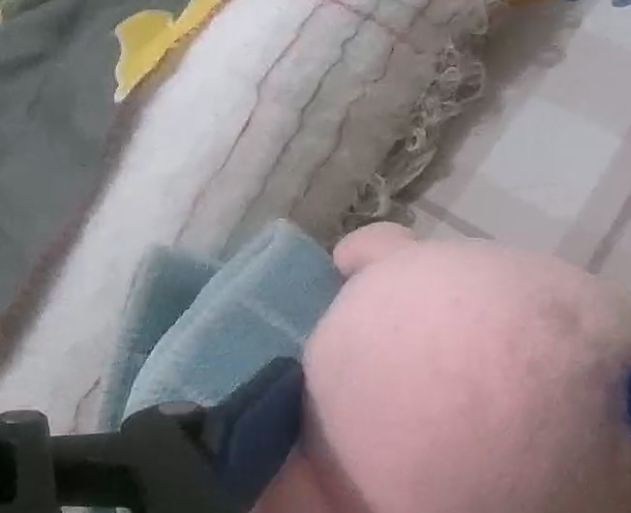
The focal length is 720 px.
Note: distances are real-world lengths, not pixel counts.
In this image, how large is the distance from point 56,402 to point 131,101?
0.110m

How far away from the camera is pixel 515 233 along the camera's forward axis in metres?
0.236

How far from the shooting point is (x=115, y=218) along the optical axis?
23.2 centimetres

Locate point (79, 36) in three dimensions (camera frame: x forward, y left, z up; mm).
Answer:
(333, 120, 104)

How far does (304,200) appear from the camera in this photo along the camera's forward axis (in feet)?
0.751

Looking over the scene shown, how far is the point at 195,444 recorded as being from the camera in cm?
9.1

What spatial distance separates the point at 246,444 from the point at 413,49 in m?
0.170

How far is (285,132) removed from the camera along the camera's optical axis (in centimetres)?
22.9

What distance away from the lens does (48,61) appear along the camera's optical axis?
1.103 ft

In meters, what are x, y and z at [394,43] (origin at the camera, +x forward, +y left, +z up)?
(0.234, -0.025, 0.071)

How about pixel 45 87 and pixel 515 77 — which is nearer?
pixel 515 77

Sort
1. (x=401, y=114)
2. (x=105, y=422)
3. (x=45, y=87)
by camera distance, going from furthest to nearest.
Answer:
(x=45, y=87)
(x=401, y=114)
(x=105, y=422)

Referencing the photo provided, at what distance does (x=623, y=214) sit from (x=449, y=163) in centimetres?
6.5

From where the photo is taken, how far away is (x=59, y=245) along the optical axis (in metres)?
0.236

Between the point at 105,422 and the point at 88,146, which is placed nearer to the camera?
the point at 105,422

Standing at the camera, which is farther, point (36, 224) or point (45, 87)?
point (45, 87)

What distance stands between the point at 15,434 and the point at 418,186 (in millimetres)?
189

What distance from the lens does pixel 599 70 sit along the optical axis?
0.249 meters

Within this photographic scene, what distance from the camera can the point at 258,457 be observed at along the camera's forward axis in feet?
0.349

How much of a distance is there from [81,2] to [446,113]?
0.696 ft

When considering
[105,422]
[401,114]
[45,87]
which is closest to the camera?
[105,422]

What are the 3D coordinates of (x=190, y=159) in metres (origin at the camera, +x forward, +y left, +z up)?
(0.232, 0.041, 0.031)

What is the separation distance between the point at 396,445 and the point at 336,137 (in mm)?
137
